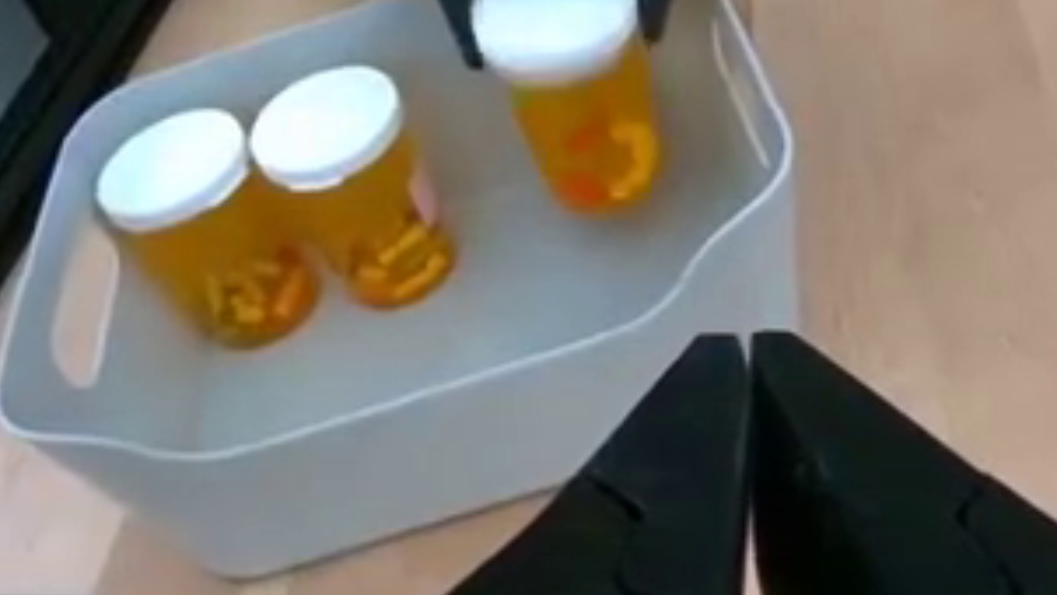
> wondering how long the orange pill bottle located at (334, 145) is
2.9 inches
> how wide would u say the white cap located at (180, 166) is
1.8 inches
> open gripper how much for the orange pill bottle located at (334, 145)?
1.6 inches
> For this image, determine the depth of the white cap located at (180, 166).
13.1 inches
